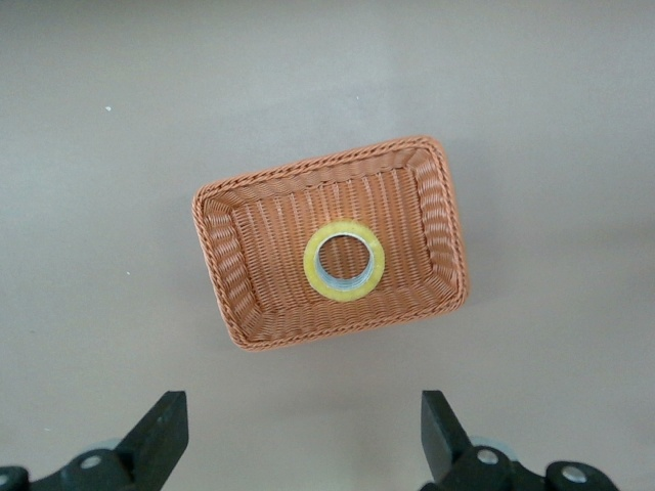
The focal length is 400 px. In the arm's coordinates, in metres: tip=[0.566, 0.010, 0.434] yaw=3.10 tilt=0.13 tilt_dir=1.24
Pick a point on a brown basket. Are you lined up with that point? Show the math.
Brown basket: pixel (258, 219)
Going straight down, the gripper lands at: (333, 235)
Gap right in the image ≈ -0.113 m
Gap up in the image ≈ 0.017 m
Image right, in the arm's axes = (cos(yaw), sin(yaw)) = (cos(3.10), sin(3.10)) = (-0.999, 0.042)
Image up, in the arm's axes = (-sin(yaw), cos(yaw)) = (-0.042, -0.999)
Move = gap right × image right + gap up × image up = -0.113 × (-0.999, 0.042) + 0.017 × (-0.042, -0.999) = (0.112, -0.022) m
Goal = tip + move = (0.566, 0.010) + (0.112, -0.022) = (0.678, -0.012) m
Distance to move = √(0.112² + (-0.022)²) = 0.114 m
Lined up (within 0.02 m)? 0.114 ≥ 0.02, so no
